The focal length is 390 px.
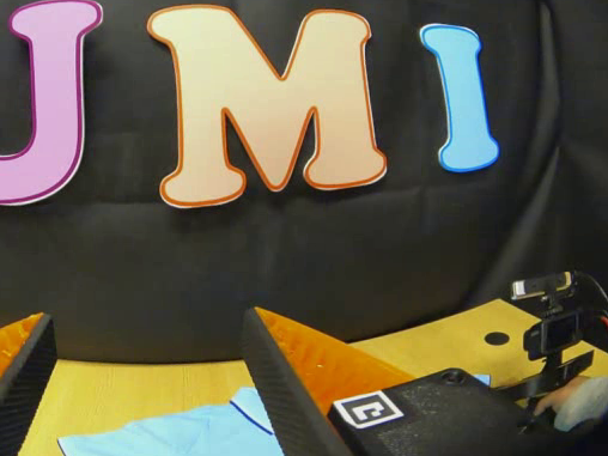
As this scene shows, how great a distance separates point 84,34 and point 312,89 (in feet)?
1.016

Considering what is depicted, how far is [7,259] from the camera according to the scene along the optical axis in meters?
0.393

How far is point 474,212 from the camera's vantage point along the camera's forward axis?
0.662 m

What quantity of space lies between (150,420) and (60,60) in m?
0.535

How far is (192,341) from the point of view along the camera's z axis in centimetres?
53.9

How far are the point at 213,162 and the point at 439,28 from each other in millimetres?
474

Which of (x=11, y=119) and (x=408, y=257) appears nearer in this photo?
(x=11, y=119)

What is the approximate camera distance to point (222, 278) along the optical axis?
51.2cm

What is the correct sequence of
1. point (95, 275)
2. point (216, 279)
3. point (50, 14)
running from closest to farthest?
point (50, 14), point (95, 275), point (216, 279)

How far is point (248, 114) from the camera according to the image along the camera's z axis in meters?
0.458

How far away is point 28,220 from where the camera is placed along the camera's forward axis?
1.270 feet

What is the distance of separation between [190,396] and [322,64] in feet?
1.802

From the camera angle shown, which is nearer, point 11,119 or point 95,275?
point 11,119

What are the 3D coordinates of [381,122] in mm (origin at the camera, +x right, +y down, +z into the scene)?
(120, -164, 539)

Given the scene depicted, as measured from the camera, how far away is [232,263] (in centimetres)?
51.0

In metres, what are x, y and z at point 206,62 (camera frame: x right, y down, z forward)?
(-0.112, -0.233, 0.424)

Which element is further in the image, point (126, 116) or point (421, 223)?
point (421, 223)

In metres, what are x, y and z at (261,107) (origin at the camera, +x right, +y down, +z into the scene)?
(-0.049, -0.172, 0.463)

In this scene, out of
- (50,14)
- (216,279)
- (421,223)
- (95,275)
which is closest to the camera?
(50,14)

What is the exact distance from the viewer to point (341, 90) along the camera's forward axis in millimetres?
504

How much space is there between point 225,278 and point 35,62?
1.341 ft

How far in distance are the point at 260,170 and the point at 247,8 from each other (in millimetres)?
254

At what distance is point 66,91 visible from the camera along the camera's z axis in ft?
1.168
